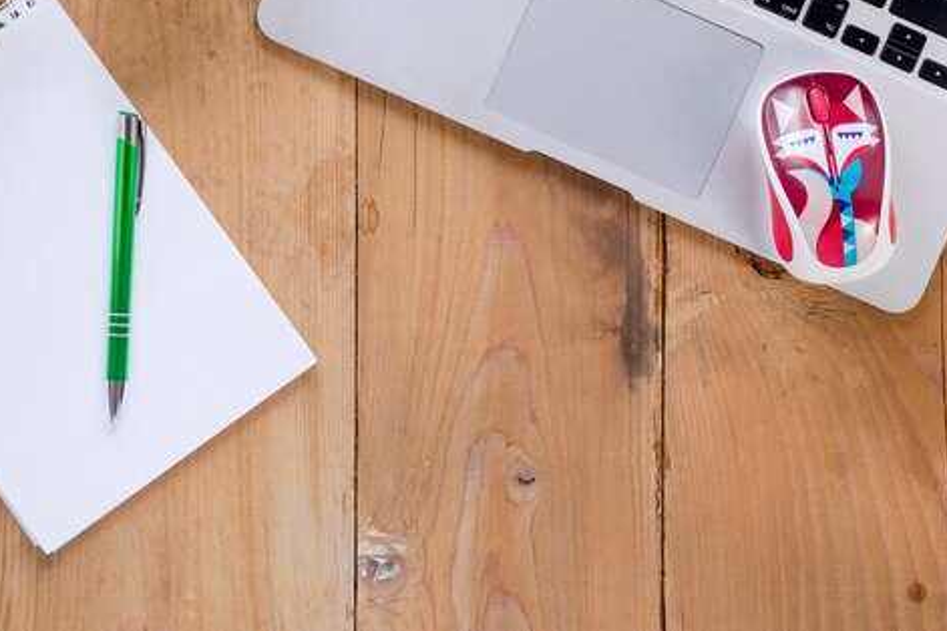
Could a parallel gripper set to 7 centimeters close around the wireless mouse @ (827,177)?
yes
Width across the green pen @ (125,252), please.
0.9 centimeters
Figure out the length of the green pen @ (125,252).
13.8 centimeters
Quick one: depth of the wireless mouse @ (827,177)?
83.8 centimeters
Which of the two, the pen clip @ (141,169) or the wireless mouse @ (827,177), is bigger when measured along its longest axis?
the wireless mouse
